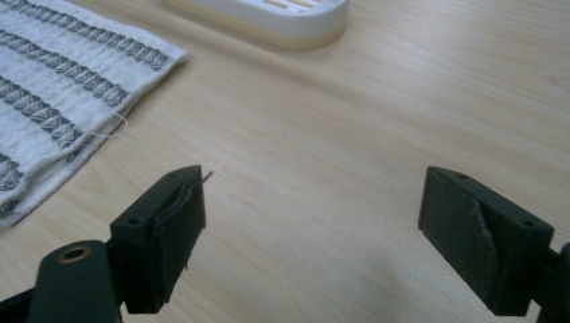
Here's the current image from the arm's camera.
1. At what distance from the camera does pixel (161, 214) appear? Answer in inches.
In camera coordinates, pixel (161, 214) has a depth of 2.7 in.
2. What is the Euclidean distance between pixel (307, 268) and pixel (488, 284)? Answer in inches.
As the crow flies, pixel (307, 268) to pixel (488, 284) is 2.7 in.
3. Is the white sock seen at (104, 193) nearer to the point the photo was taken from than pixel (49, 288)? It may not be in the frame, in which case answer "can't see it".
can't see it
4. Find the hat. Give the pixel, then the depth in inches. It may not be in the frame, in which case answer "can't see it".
can't see it
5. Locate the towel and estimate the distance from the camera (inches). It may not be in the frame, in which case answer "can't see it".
(61, 94), 7.3 in
